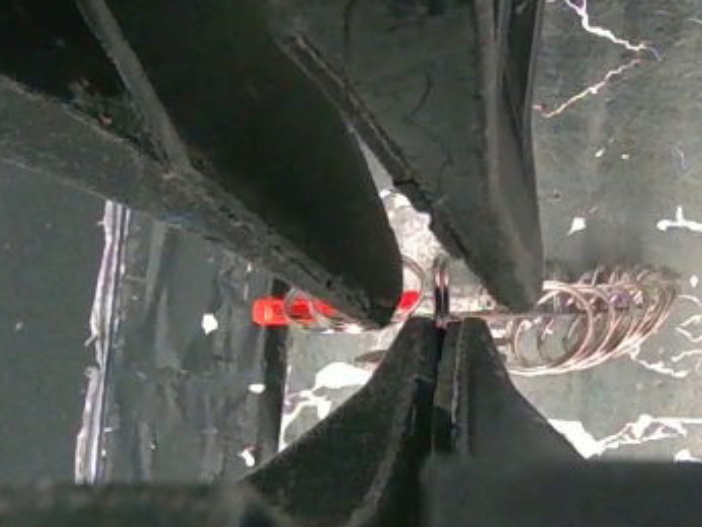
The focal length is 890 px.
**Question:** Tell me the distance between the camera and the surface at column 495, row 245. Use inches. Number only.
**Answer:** 4.5

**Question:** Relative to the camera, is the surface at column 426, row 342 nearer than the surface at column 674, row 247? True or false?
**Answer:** True.

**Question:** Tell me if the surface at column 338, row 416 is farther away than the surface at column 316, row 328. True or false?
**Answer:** False.

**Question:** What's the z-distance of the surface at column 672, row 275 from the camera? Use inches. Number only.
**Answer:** 11.1

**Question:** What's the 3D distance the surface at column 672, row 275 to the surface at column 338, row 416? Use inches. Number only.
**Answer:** 8.3

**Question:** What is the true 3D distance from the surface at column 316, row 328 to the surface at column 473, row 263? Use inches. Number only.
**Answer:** 7.9

